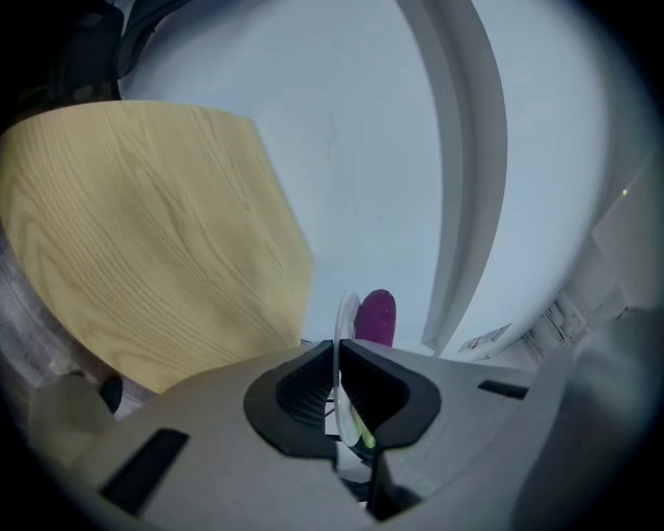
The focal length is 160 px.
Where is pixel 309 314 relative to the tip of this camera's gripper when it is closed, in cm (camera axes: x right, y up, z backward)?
(-15.7, -26.8, -86.2)

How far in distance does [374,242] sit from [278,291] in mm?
449

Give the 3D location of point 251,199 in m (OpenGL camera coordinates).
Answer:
(-0.189, 0.152, -0.325)

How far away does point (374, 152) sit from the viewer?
44.3 centimetres

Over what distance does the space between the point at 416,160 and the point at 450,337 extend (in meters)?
1.171

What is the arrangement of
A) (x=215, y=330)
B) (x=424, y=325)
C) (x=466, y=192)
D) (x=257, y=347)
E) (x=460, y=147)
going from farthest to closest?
(x=424, y=325)
(x=466, y=192)
(x=460, y=147)
(x=257, y=347)
(x=215, y=330)

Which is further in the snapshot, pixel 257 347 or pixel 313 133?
pixel 313 133

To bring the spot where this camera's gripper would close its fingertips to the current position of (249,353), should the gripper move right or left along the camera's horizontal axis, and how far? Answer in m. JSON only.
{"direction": "left", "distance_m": 0.148}

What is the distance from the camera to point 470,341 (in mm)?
1041

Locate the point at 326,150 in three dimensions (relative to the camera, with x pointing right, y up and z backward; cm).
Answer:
(-2.1, 37.1, -44.2)

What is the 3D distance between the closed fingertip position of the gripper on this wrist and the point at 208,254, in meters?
0.221

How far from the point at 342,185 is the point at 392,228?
0.266 m

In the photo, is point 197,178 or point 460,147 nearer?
point 197,178

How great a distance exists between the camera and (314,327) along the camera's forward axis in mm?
1072

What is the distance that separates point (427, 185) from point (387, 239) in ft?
0.878

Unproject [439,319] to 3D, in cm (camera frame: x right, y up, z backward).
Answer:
(82.3, -42.7, -103.9)

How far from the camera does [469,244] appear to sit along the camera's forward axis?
2.029 ft

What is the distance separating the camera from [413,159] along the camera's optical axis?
17.52 inches

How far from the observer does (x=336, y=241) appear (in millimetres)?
648

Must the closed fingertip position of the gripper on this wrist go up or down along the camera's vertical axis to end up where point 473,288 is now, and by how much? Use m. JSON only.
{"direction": "down", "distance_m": 0.069}

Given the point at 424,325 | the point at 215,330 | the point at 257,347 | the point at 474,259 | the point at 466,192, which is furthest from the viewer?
the point at 424,325

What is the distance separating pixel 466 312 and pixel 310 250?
0.936 meters

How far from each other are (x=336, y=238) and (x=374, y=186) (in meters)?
0.249

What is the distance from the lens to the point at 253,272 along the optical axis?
0.960 ft

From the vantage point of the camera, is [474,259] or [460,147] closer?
[460,147]

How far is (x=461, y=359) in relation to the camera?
1339 mm

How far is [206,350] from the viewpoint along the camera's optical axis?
155mm
